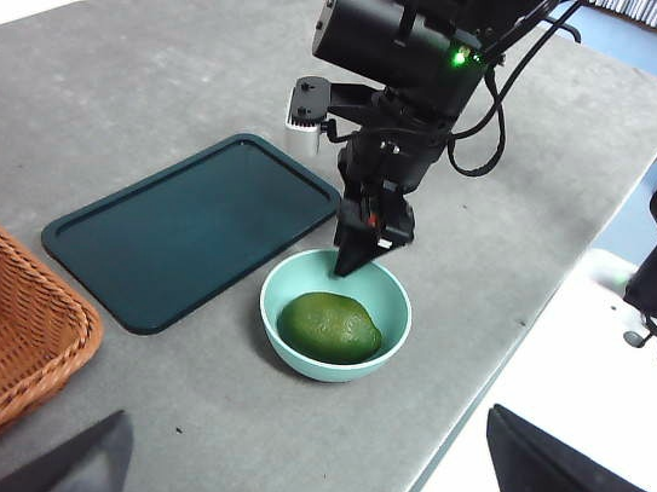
* **the avocado_width:** 6 cm.
* **distance between the flat dark-teal tray at (x=159, y=242) and the bowl at (x=390, y=345):** 24 cm.
* **nearer to lens (the avocado / the flat dark-teal tray):** The avocado.
* **physical length of the avocado:** 9 cm.
